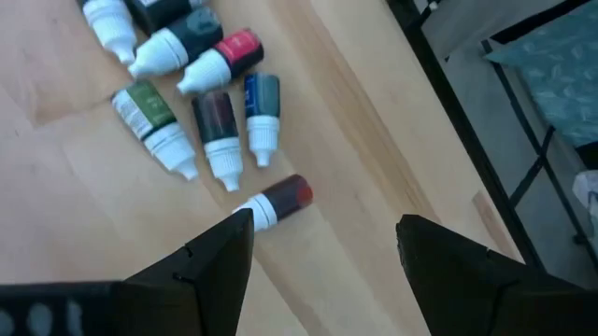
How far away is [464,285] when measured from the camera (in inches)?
2.78

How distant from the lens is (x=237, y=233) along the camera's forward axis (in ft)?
0.27

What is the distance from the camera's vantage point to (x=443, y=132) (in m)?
0.24

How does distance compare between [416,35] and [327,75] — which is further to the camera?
[416,35]

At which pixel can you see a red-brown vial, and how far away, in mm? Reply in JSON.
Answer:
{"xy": [278, 200], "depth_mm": 152}

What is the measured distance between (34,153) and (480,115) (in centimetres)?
188.3

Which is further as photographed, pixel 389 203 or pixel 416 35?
pixel 416 35

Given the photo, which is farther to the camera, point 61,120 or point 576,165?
point 576,165

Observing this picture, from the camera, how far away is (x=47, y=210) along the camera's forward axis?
0.12 meters

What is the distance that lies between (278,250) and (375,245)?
6.6 centimetres

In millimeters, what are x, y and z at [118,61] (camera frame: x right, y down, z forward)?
(-86, -52, 141)

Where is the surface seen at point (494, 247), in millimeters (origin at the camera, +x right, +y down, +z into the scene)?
(159, 63, 247)

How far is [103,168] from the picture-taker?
0.437 ft

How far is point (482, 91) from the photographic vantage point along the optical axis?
166.6 cm

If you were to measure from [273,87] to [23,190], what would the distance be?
11.6cm

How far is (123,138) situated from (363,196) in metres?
0.14

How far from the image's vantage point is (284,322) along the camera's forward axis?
0.528 ft

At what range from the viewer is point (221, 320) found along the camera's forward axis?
0.07 m
